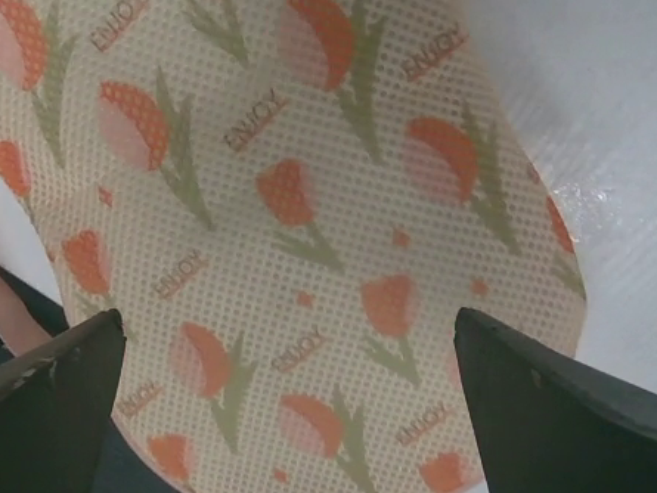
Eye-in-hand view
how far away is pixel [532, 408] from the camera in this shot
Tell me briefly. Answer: Depth: 4.1 inches.
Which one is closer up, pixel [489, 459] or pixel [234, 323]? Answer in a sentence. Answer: The nearer one is pixel [489, 459].
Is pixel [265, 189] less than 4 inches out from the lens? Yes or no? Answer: No
